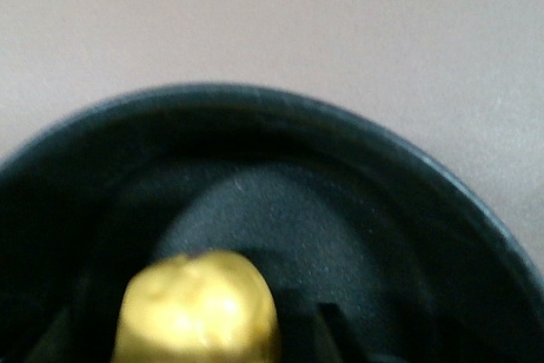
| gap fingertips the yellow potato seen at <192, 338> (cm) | 2 |
